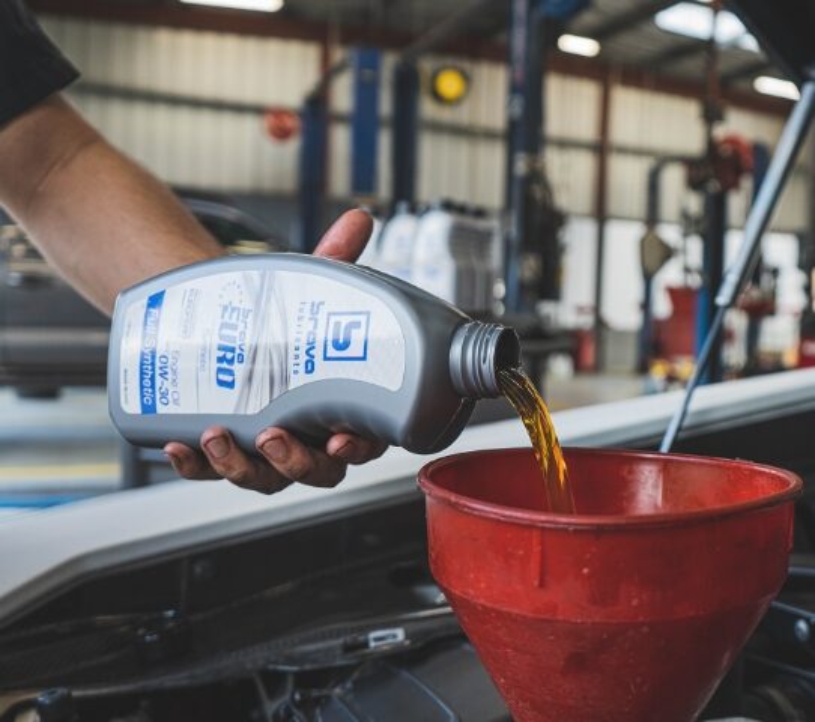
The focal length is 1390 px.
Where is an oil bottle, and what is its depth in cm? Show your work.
Location: (298, 355)
Endpoints: (112, 349), (518, 361)
Span in the image = sqrt((518 - 112)**2 + (361 - 349)**2) = 406 px
Real span ~ 25.4 cm
Distance = focal length * real span / span in the image = 1390 * 25.4 / 406 = 87.0 cm
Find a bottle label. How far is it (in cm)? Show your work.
Location: (251, 343)
Endpoints: (122, 355), (399, 325)
Span in the image = sqrt((399 - 122)**2 + (355 - 325)**2) = 279 px
Real span ~ 17.9 cm
Distance = focal length * real span / span in the image = 1390 * 17.9 / 279 = 89.2 cm
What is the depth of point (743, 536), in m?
0.681
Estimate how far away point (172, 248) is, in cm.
109.4
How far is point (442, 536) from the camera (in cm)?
71.3
